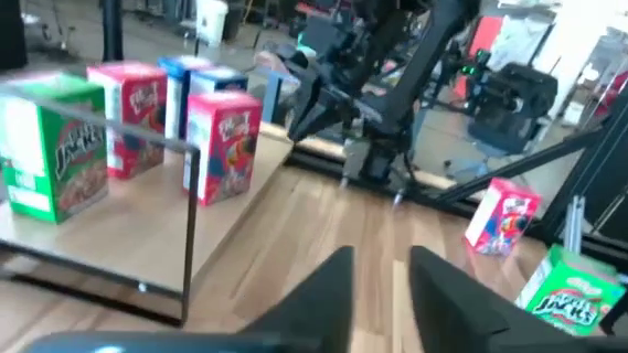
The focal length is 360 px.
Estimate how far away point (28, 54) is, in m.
3.077
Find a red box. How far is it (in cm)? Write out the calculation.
Position in the image: (507, 210)
Edge pixels: (484, 253), (519, 185)
Apparent span = sqrt((519 - 484)^2 + (253 - 185)^2) = 76 px
True span: about 12.6 cm
Distance from the camera = focal length * true span / apparent span = 360 * 12.6 / 76 = 59.7 cm
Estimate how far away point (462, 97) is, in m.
1.816
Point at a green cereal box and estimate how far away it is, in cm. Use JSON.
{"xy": [573, 291], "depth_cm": 39.3}
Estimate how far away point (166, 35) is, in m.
4.706
